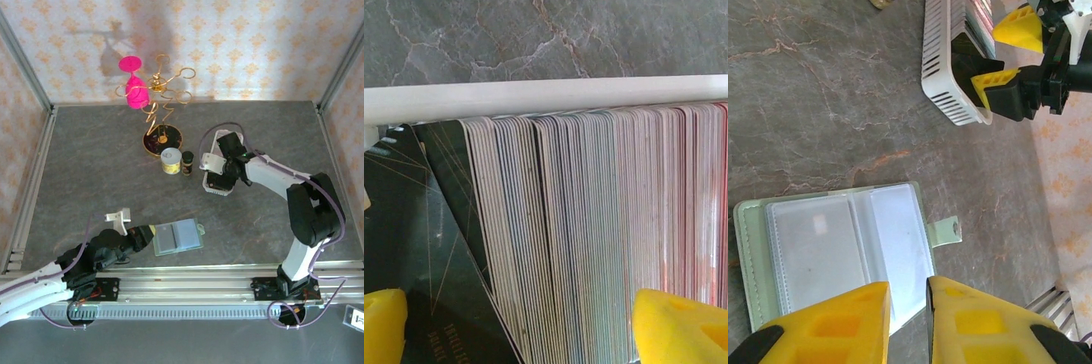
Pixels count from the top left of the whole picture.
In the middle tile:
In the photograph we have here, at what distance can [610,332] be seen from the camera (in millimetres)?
103

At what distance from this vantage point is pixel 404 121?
8.0 cm

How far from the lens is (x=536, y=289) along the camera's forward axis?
88mm

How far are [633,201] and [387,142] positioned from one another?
0.070 m

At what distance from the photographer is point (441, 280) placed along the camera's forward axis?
0.080m

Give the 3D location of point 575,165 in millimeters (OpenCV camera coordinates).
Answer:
(7, -4, 87)

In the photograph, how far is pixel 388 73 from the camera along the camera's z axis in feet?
0.365

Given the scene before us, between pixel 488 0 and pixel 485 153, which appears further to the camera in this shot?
pixel 488 0

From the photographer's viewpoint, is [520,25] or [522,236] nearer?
[522,236]

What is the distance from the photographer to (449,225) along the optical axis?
0.256ft

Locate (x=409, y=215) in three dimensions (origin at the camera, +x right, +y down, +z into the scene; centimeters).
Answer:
(-3.5, 0.9, 7.9)

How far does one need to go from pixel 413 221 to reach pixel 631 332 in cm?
7.8

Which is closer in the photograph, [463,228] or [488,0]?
[463,228]

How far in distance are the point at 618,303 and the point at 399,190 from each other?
7.3cm

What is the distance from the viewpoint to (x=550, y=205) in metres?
0.085

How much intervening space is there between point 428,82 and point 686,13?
135mm

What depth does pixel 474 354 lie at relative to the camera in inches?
3.29
